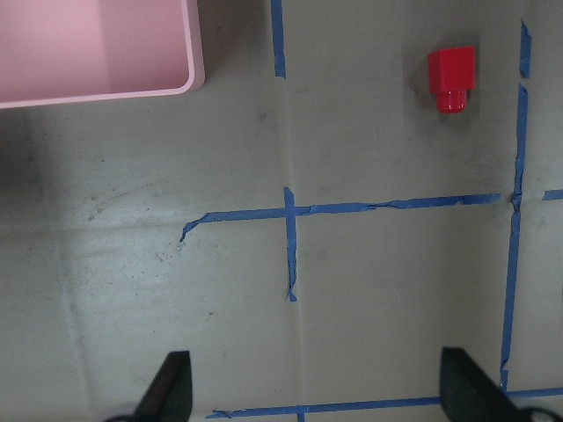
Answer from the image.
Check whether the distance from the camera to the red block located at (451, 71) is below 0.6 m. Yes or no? yes
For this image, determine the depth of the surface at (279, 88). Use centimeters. 40.0 cm
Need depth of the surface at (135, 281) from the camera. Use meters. 0.444 m
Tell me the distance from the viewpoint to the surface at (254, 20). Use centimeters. 38.5 cm
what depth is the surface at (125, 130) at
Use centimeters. 40.7 cm
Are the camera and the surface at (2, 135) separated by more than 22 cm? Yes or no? yes
